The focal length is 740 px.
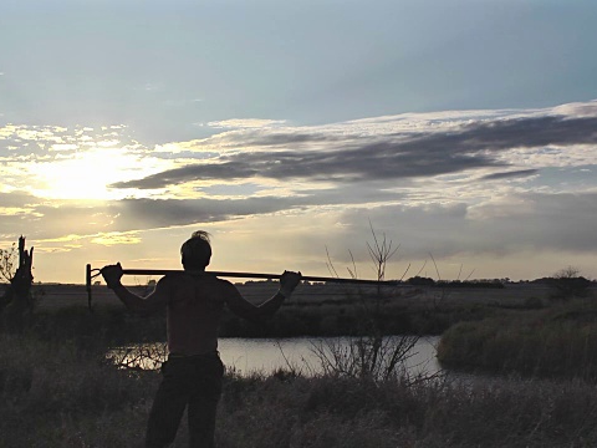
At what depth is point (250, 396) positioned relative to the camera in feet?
33.4

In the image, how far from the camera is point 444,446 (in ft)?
24.8

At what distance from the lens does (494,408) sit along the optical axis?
9.46 m

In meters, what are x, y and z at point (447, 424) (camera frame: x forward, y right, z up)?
(8.59, 1.72, -2.32)

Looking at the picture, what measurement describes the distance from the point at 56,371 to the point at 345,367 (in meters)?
4.70

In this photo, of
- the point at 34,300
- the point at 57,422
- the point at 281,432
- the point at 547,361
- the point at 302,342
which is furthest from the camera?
the point at 302,342

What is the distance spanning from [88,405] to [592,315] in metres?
26.0

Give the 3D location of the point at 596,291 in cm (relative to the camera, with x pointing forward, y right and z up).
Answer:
(6972, 2782, -634)

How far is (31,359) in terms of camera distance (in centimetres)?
1269

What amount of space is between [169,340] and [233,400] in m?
5.14

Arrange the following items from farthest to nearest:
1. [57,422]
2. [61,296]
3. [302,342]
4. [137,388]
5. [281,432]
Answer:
1. [61,296]
2. [302,342]
3. [137,388]
4. [57,422]
5. [281,432]

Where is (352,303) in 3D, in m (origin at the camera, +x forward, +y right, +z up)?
(11.75, 0.86, -1.25)

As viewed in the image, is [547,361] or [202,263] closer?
[202,263]

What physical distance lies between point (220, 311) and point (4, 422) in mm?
4971

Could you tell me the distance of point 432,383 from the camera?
10396 mm

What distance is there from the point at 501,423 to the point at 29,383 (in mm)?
6893

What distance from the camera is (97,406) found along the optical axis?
33.7 feet

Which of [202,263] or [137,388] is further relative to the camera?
[137,388]

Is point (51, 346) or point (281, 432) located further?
point (51, 346)

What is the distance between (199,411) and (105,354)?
1090cm

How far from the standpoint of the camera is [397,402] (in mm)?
9212

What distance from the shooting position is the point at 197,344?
5.52 metres

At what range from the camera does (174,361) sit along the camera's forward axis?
5495 millimetres
